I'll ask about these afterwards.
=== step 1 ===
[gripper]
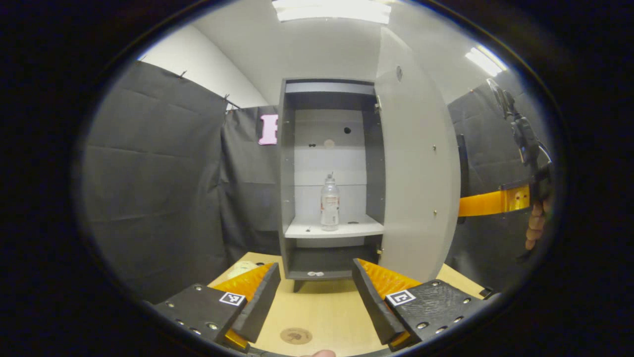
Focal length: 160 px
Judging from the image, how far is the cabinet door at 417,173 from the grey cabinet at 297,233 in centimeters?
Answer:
The distance is about 44.8 cm.
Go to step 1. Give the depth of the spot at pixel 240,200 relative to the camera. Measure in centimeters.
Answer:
Around 114.8 cm.
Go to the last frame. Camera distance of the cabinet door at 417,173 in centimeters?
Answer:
The cabinet door at 417,173 sits about 33.6 cm away.
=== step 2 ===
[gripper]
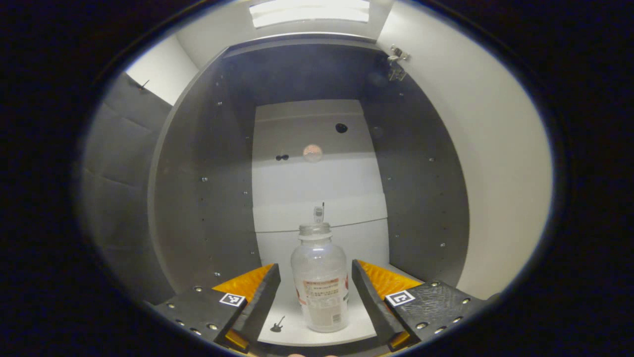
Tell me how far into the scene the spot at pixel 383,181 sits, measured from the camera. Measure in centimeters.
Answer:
42.9 cm, roughly.
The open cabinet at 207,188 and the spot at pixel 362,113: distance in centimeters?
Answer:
~53.2 cm
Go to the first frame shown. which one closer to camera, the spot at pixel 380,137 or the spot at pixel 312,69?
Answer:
The spot at pixel 380,137, it seems.
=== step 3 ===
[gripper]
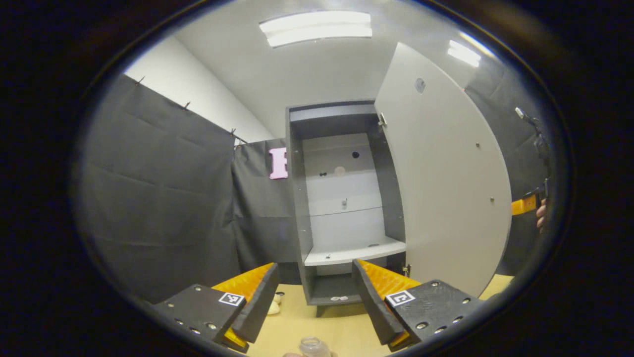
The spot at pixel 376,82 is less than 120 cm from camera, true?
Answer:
No
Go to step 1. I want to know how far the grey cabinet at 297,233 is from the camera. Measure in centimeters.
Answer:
54.3 cm, roughly.
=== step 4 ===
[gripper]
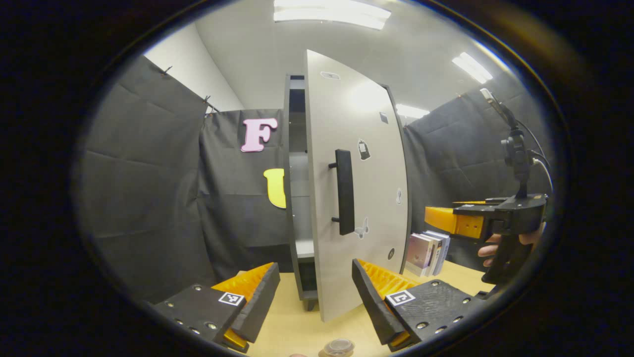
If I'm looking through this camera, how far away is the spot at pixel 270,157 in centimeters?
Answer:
Depth: 115.2 cm.
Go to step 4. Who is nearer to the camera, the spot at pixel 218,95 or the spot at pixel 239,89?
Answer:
The spot at pixel 218,95, I think.
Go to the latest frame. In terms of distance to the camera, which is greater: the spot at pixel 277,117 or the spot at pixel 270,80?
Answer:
The more distant is the spot at pixel 270,80.
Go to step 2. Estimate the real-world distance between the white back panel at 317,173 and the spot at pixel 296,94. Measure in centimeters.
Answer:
They're about 31.7 cm apart.
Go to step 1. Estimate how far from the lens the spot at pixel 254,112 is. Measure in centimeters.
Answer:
Roughly 130.4 cm.
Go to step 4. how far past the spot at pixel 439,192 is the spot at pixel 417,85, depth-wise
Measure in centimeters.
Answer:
The spot at pixel 417,85 is farther by 93.2 cm.
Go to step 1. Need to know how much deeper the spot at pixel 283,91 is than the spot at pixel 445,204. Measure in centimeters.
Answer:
Around 30.4 cm, I think.
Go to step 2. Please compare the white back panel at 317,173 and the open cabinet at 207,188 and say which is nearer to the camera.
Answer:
The open cabinet is the nearer one.
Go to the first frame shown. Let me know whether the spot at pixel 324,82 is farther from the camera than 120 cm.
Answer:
No
